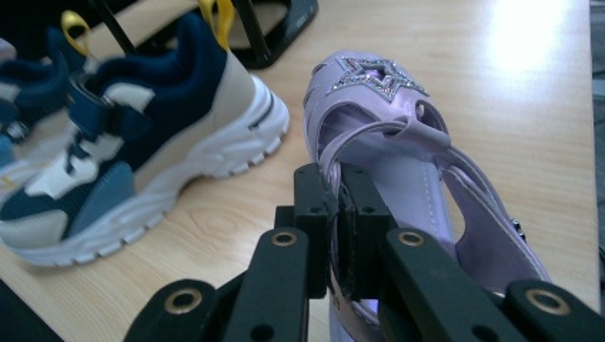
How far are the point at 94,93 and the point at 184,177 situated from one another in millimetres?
80

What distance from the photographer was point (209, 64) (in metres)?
0.198

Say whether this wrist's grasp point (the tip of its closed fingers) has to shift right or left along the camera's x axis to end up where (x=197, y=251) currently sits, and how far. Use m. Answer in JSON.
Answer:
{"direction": "left", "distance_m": 0.078}

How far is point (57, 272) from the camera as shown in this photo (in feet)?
0.737

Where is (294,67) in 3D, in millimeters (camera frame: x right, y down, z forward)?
(-7, -113, 336)

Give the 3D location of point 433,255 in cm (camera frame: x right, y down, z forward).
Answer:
(2.8, 1.8, 6.5)

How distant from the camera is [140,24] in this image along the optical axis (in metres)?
0.586

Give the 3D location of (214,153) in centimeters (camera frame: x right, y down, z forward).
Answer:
(-6.4, -1.3, 22.9)

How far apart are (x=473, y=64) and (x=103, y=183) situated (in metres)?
0.301

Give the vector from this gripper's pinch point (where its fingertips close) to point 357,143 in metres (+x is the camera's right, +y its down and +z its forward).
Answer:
(0.014, -0.020, 0.017)

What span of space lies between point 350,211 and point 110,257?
0.212 meters

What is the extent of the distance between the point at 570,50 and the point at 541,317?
29.1 centimetres

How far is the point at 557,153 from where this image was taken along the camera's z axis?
18.9 centimetres

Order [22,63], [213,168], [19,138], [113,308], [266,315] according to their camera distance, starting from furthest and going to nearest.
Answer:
1. [22,63]
2. [19,138]
3. [213,168]
4. [113,308]
5. [266,315]

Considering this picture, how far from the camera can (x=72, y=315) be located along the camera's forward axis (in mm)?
198

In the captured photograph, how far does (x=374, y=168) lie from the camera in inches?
5.23

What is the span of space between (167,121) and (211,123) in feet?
0.095

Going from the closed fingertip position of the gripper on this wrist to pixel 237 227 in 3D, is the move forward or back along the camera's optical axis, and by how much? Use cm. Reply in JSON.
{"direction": "forward", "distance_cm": 9.9}

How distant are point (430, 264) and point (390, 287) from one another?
0.044ft

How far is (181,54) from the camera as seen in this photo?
230mm

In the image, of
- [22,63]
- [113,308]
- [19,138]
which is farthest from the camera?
[22,63]

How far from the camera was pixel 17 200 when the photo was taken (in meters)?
0.208

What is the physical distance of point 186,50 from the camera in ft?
0.741

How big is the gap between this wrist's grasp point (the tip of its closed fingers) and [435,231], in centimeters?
4.2

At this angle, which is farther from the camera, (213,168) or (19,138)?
(19,138)

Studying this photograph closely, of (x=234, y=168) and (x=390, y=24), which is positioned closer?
(x=234, y=168)
